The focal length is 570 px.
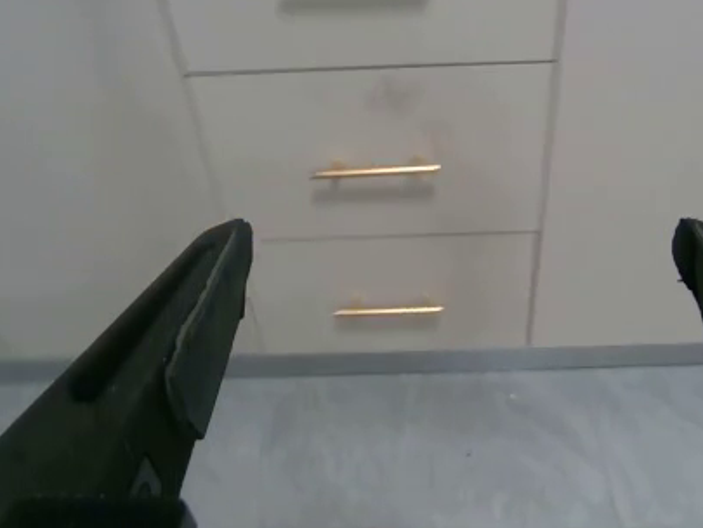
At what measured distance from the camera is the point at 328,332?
35.87 inches

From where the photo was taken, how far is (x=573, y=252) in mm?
767

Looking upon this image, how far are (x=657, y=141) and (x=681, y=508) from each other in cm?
49.5

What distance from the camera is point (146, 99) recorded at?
668 millimetres

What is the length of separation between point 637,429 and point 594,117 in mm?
481

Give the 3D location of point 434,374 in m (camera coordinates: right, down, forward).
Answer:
(0.139, 0.181, 0.929)

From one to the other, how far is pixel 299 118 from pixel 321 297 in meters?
0.293

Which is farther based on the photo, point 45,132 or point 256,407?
point 256,407

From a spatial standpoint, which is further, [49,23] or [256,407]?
[256,407]

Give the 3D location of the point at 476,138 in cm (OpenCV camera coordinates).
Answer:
(15.1, -15.1, 66.3)

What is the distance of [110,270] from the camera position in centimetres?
86.3

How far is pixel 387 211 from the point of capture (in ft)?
2.437

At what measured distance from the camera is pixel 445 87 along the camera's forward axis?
627mm

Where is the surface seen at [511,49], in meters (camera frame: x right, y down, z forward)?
(0.173, -0.233, 0.591)

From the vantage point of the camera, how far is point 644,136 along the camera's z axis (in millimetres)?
645

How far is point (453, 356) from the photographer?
3.020 feet

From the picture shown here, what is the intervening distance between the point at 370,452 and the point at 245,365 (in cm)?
26.8

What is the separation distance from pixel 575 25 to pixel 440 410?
58.5cm

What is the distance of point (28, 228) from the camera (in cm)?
82.3

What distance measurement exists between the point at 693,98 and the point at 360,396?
64.0 cm
